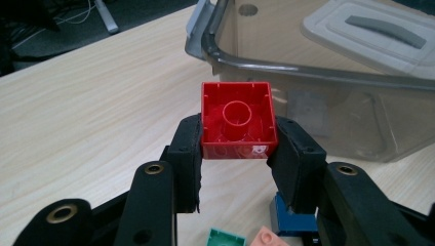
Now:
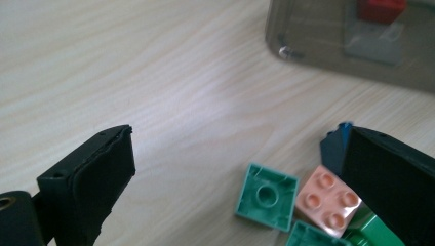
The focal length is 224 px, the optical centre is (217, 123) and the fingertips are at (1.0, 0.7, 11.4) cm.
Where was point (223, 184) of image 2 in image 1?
[196, 244]
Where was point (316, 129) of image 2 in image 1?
[266, 195]
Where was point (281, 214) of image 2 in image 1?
out of view
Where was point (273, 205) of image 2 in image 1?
out of view
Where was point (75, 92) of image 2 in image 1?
[86, 177]
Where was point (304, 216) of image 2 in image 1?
out of view
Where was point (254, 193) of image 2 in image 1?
out of view
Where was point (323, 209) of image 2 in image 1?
out of view
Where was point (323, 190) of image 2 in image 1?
[265, 245]
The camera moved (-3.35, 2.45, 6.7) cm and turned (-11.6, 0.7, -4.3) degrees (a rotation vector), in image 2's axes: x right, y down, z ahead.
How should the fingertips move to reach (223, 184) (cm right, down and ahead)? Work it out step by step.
Same point in image 1: (196, 244)
Lens distortion: small
Corrected for the turn = (196, 244) rotated by (11.6, -0.7, 4.3) degrees = (188, 189)
Disparity in x = 188 - 223 = -35 px
Pixels from centre = 188 - 217 = -29 px
Depth = (focal length × move right - pixels from centre × move ahead) / disparity = (224 × (-3.35) - (-29) × 6.7) / (-35) = (-750.4 - (-194.3)) / (-35) = -556.1 / (-35) = 15.9 cm
Right of the camera = (x - centre x) × depth / focal length = (223 - 217) × 15.9 / 224 = 0.4 cm
Down from the camera = (y - centre y) × depth / focal length = (184 - 123) × 15.9 / 224 = 4.3 cm
Offset = (right, down, depth) - fingertips = (0.4, 4.3, 15.9) - (1.0, 0.7, 11.4) = (-0.6, 3.6, 4.5) cm
Between the fingers? no
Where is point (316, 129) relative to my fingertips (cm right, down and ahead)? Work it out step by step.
Same point in image 1: (266, 195)
Lens distortion: small
Corrected for the turn = (266, 195) rotated by (11.6, -0.7, 4.3) degrees = (257, 150)
Disparity in x = 257 - 316 = -59 px
Pixels from centre = 257 - 217 = 40 px
Depth = (focal length × move right - pixels from centre × move ahead) / disparity = (224 × (-3.35) - 40 × 6.7) / (-59) = (-750.4 - 268) / (-59) = -1018.4 / (-59) = 17.3 cm
Right of the camera = (x - centre x) × depth / focal length = (316 - 217) × 17.3 / 224 = 7.6 cm
Down from the camera = (y - centre y) × depth / focal length = (129 - 123) × 17.3 / 224 = 0.5 cm
Offset = (right, down, depth) - fingertips = (7.6, 0.5, 17.3) - (1.0, 0.7, 11.4) = (6.6, -0.2, 5.9) cm
Between the fingers? no
